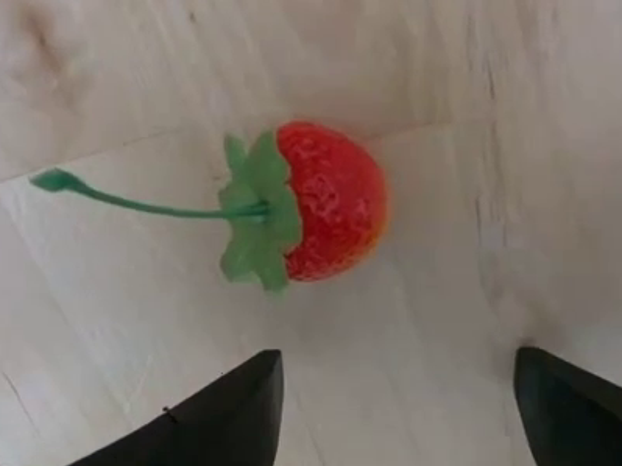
<question>Which side of the frame, left or right, is free of the green stem at pixel (55, 180)?
A) left
B) right</question>
<answer>B</answer>
<question>Which way should the camera pan to bring the green stem at pixel (55, 180) to the centre of the view, right or left?
A) right
B) left</question>
<answer>B</answer>
